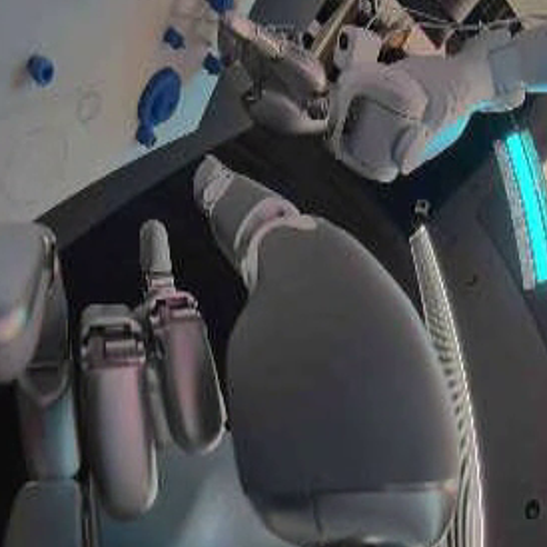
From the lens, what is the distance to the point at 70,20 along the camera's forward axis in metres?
0.102

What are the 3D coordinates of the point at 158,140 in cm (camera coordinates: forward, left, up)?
(32.9, 15.4, 14.9)

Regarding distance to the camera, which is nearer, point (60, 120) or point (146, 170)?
point (60, 120)

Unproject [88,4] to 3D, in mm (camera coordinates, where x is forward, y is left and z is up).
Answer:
(106, 106, 135)

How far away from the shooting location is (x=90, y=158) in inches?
8.49

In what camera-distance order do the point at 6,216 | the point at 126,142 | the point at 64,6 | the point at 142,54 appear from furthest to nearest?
1. the point at 126,142
2. the point at 142,54
3. the point at 6,216
4. the point at 64,6

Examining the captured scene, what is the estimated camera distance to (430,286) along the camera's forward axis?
7.365ft

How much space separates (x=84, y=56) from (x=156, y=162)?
24.9cm

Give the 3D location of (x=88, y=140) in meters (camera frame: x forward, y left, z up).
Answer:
(0.197, 0.167, 0.102)

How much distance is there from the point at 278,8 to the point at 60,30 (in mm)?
395

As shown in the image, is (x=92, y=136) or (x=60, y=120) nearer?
(x=60, y=120)

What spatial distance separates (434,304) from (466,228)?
0.762m

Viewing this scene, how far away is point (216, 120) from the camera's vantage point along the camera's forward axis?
0.494 meters

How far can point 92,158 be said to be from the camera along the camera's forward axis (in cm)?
21.9

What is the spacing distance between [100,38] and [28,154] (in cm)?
8.7

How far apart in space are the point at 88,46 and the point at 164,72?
0.114 metres

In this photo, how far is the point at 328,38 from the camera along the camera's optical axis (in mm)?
1427

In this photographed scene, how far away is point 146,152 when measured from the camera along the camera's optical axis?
1.042 ft

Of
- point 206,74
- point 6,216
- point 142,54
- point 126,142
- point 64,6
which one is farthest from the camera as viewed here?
point 206,74

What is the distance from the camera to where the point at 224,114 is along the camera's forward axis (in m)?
0.510

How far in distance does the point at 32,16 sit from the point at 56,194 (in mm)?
152

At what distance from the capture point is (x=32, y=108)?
0.379 feet

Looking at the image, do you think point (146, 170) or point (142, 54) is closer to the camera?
point (142, 54)
